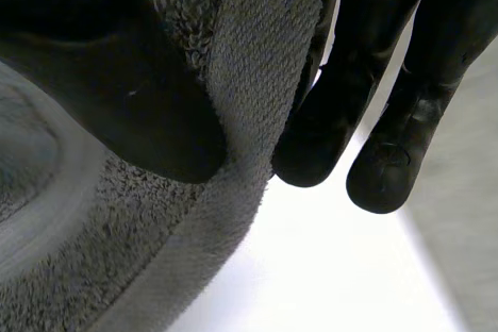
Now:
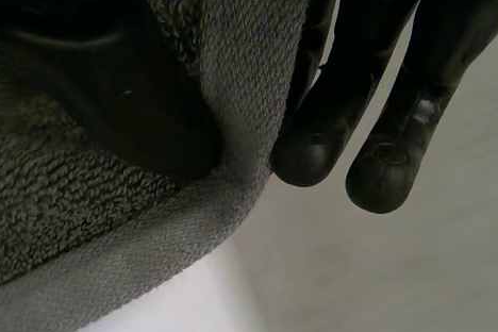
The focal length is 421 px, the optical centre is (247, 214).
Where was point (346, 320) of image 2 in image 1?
out of view
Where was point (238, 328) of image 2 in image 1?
[478, 329]
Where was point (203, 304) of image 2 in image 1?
[439, 305]
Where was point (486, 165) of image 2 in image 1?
out of view
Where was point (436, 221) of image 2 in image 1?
out of view
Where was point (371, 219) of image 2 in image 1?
out of view
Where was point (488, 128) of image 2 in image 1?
out of view
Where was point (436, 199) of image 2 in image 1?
out of view
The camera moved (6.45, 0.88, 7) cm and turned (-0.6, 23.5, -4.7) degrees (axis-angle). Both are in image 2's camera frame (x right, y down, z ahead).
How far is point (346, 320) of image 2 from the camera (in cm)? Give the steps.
In image 1: out of view, so can't triangulate
Estimated depth ≈ 56.4 cm
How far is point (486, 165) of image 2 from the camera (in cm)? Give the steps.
In image 1: out of view, so can't triangulate
Estimated depth ≈ 48.6 cm
